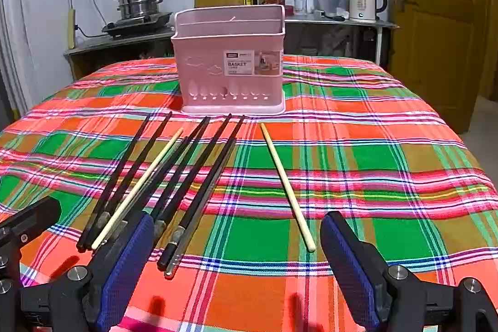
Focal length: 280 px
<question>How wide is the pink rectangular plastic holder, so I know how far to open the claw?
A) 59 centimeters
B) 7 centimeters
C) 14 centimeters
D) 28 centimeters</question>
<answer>C)</answer>
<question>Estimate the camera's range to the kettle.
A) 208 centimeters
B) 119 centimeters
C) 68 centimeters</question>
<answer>B)</answer>
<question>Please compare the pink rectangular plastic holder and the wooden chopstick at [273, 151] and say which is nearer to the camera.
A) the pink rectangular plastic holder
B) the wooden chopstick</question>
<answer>B)</answer>
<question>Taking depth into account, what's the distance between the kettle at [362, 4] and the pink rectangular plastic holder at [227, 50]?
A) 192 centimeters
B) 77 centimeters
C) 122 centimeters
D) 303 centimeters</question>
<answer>C)</answer>
